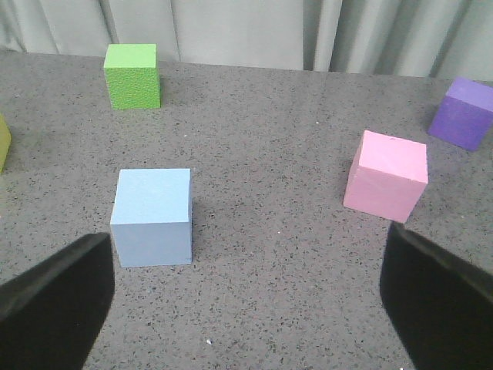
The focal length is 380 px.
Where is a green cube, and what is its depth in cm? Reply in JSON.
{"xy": [131, 63], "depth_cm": 46.4}
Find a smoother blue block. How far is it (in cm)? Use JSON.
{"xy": [151, 217], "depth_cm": 29.4}
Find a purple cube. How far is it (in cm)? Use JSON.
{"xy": [463, 119], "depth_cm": 46.3}
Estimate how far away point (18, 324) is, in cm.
6.3
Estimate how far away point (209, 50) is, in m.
0.594
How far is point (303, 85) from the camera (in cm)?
57.0
